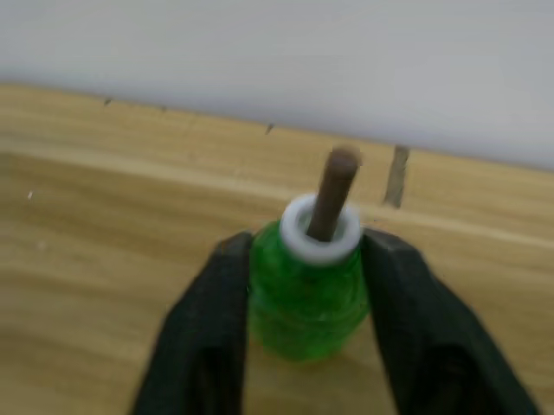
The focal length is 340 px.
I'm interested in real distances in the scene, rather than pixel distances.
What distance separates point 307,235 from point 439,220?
0.097 metres

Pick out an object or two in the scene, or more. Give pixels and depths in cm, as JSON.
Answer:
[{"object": "small green liquid bottle", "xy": [305, 297], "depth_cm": 9.3}]

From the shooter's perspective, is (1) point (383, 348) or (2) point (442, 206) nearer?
(1) point (383, 348)

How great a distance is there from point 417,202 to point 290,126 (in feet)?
0.282

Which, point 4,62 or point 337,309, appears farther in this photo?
point 4,62

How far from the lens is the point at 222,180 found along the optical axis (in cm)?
16.7

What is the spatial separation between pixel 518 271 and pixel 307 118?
0.429 ft

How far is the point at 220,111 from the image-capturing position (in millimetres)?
211

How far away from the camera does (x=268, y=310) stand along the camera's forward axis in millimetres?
99

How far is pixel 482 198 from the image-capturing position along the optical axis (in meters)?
0.168

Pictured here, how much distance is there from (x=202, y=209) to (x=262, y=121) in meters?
0.082

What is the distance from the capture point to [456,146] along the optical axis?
0.197 m

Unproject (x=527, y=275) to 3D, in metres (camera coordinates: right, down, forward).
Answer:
(0.104, 0.027, 0.139)

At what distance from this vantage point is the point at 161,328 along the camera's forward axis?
0.066 m

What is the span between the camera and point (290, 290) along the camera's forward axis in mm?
93

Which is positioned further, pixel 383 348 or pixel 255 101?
pixel 255 101

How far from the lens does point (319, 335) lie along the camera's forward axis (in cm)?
9.9

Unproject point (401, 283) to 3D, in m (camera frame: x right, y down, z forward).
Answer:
(0.026, 0.015, 0.070)
